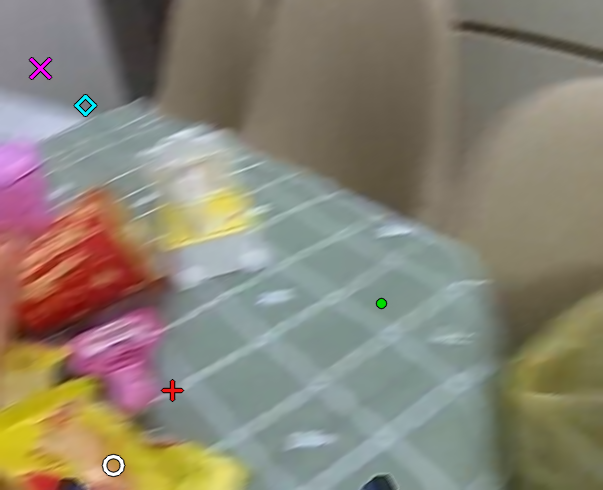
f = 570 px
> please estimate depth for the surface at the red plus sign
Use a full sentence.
The range from the camera to the surface at the red plus sign is 0.283 m.
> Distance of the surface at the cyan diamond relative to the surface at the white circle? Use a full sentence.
The straight-line distance between the surface at the white circle and the surface at the cyan diamond is 2.167 m.
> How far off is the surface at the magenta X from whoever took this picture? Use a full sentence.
Relative to the camera, the surface at the magenta X sits at a depth of 1.956 m.
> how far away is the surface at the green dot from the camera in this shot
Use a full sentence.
Looking through the camera, the surface at the green dot is about 0.325 m away.
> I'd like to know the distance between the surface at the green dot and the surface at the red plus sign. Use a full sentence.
The real-world distance between the surface at the green dot and the surface at the red plus sign is approximately 0.128 m.
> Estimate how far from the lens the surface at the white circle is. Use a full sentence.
The distance between the lens and the surface at the white circle is 0.226 m.
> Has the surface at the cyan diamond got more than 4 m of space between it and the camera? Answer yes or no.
No.
